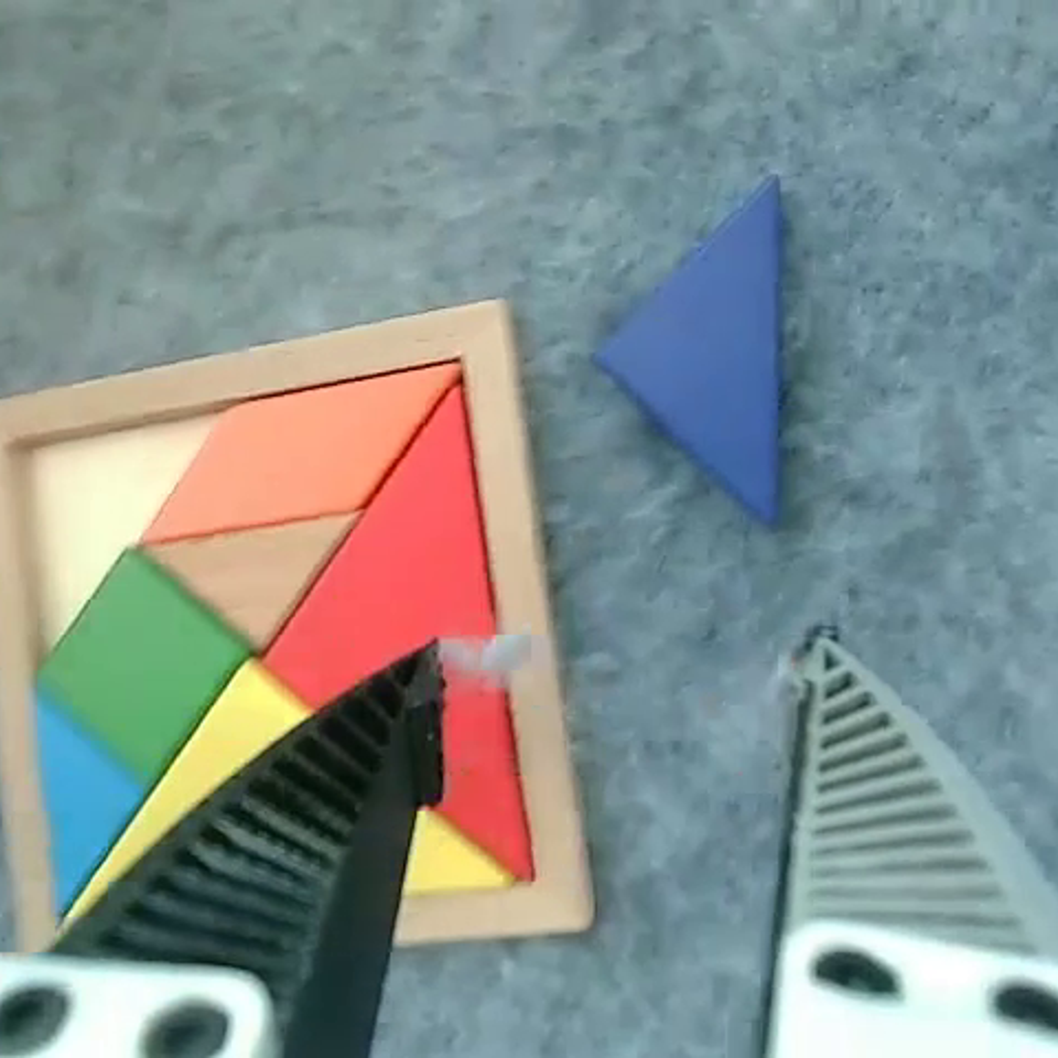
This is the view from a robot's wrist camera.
The gripper's maximum opening is 7.8 centimeters. Is the green square too wide to go between the fingers?
nope

Which way along the image's horizontal axis does the green square need to go to meet the large red triangle at (404, 583)? Reply with left or right.
right

How do I get the large yellow triangle at (254, 710) to the location of the large red triangle at (404, 583)? Answer in camera directions: left/right, up/down, forward/back. Report lengths in cm.
right 3.1, then up 2.6, then back 0.6

